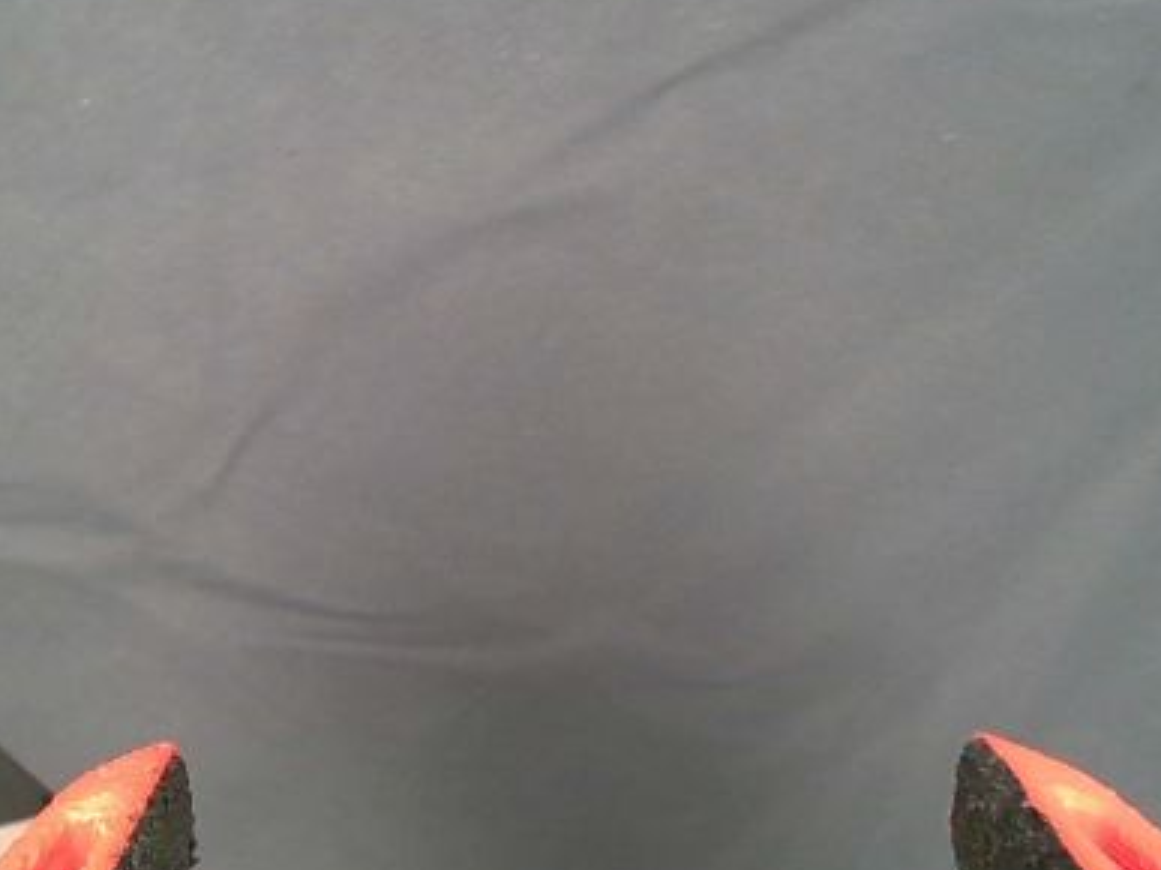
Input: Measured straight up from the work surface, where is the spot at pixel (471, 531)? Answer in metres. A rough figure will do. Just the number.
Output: 0.00
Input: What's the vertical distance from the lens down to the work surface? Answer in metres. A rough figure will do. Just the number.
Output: 0.24
